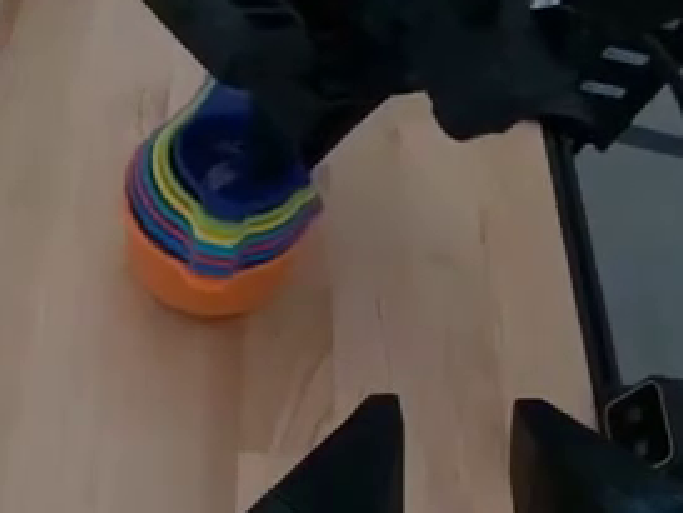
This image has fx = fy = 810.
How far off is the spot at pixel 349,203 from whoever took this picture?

46.4 cm

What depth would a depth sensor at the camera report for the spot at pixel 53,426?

35.1 cm

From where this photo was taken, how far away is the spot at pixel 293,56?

28.3 cm

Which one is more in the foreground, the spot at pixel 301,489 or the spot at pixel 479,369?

the spot at pixel 301,489

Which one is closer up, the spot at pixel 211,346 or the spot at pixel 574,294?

the spot at pixel 211,346

